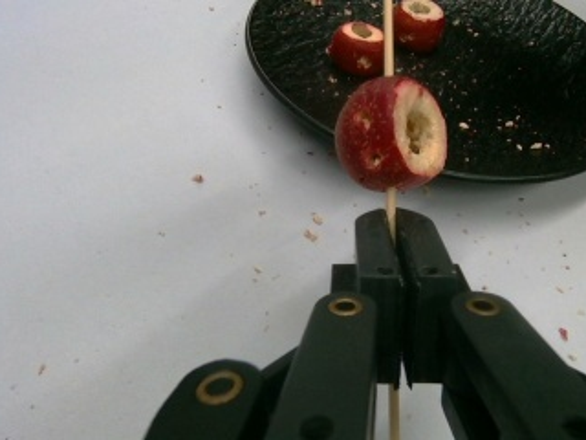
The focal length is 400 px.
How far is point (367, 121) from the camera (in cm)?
8.3
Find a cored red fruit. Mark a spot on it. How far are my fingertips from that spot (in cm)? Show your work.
Where the fingertips would meet: pixel (384, 246), depth ≈ 11.4 cm
Cored red fruit: pixel (390, 134), depth ≈ 8.2 cm
Forward = object depth − fingertip depth = 8.2 − 11.4 = -3.2 cm
Right of the fingertips ≈ -0.1 cm
Down from the fingertips ≈ -2.5 cm
Distance = √(forward² + right² + down²) = √((-3.2)² + (-0.1)² + (-2.5)²) = 4.1 cm
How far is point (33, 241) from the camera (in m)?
0.14
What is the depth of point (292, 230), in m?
0.16
